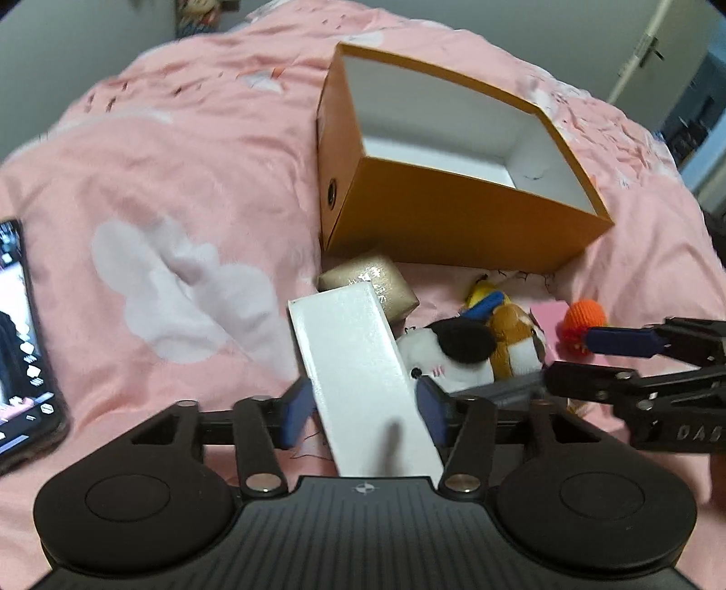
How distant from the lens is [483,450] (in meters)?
0.071

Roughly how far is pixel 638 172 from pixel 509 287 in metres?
0.667

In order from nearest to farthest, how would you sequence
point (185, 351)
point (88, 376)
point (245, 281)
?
point (88, 376) < point (185, 351) < point (245, 281)

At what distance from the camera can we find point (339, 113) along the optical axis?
0.262 meters

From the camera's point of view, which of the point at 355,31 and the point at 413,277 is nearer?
the point at 413,277

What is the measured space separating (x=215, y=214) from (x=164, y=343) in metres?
0.094

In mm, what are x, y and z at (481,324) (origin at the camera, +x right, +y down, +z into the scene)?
(84, 15, 235)

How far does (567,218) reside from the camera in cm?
28.6

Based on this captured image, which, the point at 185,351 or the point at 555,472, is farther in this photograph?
the point at 185,351

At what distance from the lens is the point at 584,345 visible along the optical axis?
0.254m

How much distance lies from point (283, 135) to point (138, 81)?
1.001ft

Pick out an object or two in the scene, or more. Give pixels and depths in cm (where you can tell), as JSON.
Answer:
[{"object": "small gold box", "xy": [376, 281]}, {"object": "smartphone", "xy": [22, 345]}, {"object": "bed", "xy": [190, 149], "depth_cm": 22.2}, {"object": "black ear", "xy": [449, 353], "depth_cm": 22.6}, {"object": "open orange cardboard box", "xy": [453, 218], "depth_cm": 26.9}, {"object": "long white carton", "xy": [358, 358]}]

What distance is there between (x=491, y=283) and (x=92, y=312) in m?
0.356

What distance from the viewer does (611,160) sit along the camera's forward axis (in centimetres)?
60.8

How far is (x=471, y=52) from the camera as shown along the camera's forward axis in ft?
1.643

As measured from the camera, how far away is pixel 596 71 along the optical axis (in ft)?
4.307

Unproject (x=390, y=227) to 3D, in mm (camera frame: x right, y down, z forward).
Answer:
(21, -61, 268)

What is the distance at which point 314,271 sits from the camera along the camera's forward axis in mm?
247
